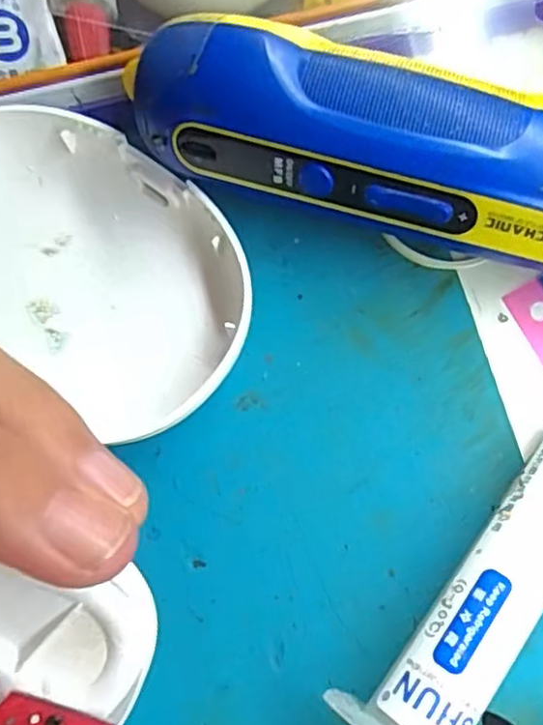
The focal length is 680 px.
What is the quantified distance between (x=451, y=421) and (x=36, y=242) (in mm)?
106

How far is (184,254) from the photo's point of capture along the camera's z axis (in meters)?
0.17

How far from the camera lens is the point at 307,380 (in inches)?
6.14

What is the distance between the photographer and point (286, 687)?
136 mm

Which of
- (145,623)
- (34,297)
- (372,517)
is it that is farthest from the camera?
(34,297)

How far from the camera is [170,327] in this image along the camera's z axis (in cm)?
16.1

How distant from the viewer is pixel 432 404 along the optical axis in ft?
0.50

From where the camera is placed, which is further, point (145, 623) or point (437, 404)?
point (437, 404)

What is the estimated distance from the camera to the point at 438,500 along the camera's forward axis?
14.4 centimetres

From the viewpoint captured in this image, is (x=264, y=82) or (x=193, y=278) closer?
(x=264, y=82)

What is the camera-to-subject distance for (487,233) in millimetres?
138

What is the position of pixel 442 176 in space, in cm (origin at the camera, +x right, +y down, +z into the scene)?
(3.4, -3.6, 13.2)

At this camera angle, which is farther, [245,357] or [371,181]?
[245,357]

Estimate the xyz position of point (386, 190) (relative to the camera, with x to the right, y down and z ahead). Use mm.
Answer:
(24, -34, 137)

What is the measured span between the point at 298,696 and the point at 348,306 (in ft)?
0.28

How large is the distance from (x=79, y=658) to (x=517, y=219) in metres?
0.11

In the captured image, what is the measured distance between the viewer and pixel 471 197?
0.434 feet

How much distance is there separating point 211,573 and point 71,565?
51 millimetres

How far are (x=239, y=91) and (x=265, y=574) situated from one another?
0.323 ft

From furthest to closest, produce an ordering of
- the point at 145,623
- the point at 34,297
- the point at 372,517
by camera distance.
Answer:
1. the point at 34,297
2. the point at 372,517
3. the point at 145,623

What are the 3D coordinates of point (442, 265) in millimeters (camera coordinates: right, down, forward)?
(42, -23, 162)

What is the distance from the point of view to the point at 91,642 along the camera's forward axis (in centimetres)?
11.5
